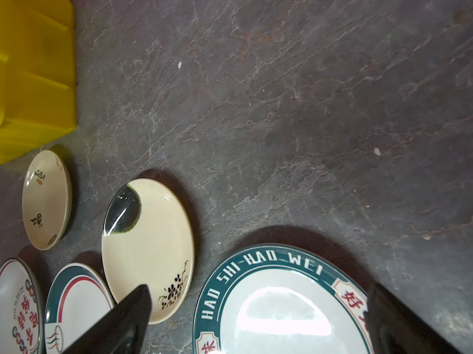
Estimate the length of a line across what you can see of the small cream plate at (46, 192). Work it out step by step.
Real span ≈ 15.1 cm
Opposite edges: (46, 150), (46, 249)
Apparent span = 249 − 150 = 99 px
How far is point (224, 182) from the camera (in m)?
0.23
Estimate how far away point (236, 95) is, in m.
0.23
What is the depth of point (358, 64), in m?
0.18
